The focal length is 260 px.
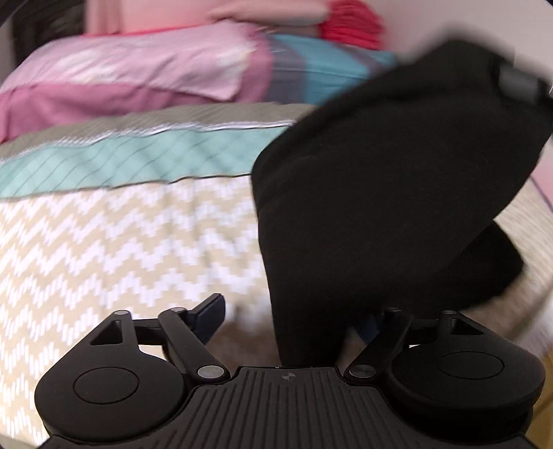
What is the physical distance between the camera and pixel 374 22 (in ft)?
2.949

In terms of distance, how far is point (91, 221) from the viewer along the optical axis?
0.641 feet

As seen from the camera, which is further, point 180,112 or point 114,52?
point 114,52

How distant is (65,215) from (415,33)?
1450 mm

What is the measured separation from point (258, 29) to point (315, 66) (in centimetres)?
35.5

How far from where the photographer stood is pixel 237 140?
0.297 metres

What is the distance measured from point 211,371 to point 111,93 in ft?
2.614

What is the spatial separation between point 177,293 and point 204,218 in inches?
2.97

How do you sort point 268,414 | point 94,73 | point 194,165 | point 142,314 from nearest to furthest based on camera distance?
1. point 268,414
2. point 142,314
3. point 194,165
4. point 94,73

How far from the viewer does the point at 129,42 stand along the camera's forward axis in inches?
24.00

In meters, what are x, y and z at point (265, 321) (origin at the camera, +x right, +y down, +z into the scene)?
(-0.015, 0.064, 0.178)

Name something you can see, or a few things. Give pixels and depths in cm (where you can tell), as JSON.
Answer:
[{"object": "teal quilted band", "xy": [103, 162]}, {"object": "pink pillow", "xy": [138, 68], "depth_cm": 53.1}, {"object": "black pants", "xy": [380, 173]}]

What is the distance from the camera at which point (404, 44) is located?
3.092ft

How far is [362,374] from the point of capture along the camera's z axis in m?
0.061

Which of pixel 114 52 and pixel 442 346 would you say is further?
pixel 114 52

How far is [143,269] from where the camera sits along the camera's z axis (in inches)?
7.25

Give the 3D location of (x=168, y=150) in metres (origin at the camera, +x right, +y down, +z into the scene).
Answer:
(-0.137, -0.097, 0.267)

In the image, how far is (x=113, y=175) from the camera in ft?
0.760
